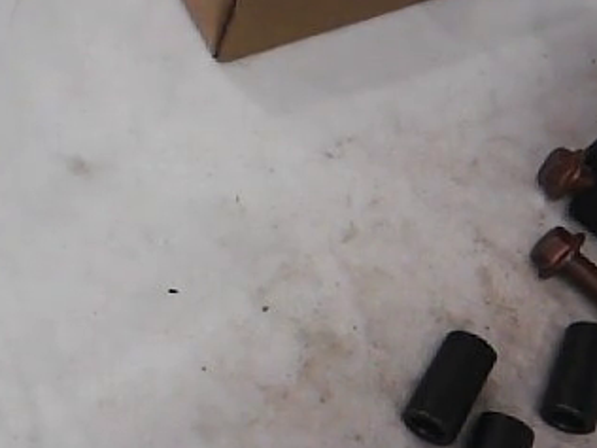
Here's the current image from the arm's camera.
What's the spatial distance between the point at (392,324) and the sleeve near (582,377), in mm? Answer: 62 mm
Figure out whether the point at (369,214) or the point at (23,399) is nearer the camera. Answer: The point at (23,399)
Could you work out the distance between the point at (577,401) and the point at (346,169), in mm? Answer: 110 mm
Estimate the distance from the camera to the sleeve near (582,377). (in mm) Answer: 303 mm
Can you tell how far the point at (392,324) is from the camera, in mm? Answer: 312 mm
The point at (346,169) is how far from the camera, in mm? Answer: 335 mm
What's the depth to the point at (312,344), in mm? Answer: 302 mm
